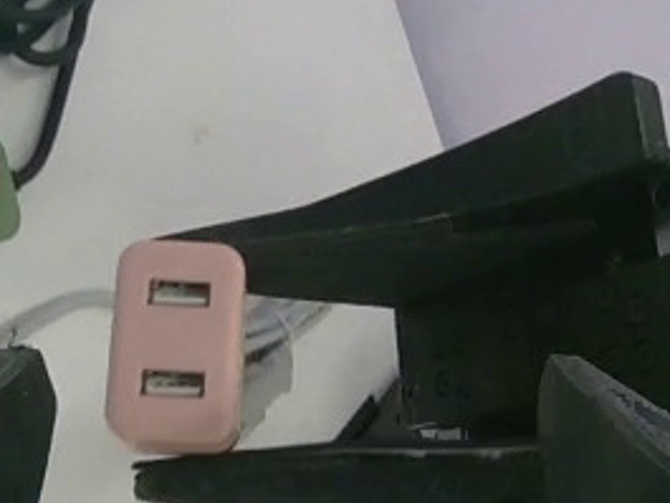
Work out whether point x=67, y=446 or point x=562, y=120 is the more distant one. Point x=67, y=446.
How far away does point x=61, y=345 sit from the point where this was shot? 0.439 meters.
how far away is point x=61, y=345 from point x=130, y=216 0.078 meters.
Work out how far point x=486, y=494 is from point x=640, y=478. 0.107 meters.
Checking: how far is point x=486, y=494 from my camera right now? 0.201 meters.
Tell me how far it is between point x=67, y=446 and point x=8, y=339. 0.055 meters.
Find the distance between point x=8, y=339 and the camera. 0.415 meters.
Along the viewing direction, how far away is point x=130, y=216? 0.486 meters.
